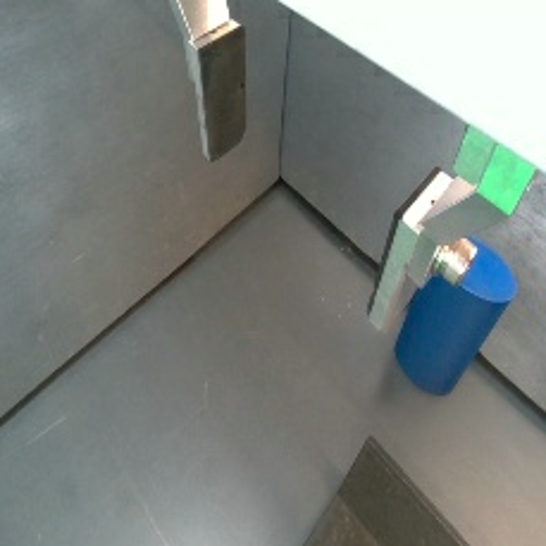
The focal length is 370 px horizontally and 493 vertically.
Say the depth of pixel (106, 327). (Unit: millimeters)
323 mm
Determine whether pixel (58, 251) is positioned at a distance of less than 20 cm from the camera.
nope
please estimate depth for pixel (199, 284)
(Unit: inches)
14.0 in
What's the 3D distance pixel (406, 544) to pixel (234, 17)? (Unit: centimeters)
37.4 cm
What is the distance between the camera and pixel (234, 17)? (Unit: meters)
0.377 m
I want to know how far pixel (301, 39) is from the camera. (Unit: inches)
15.9 in
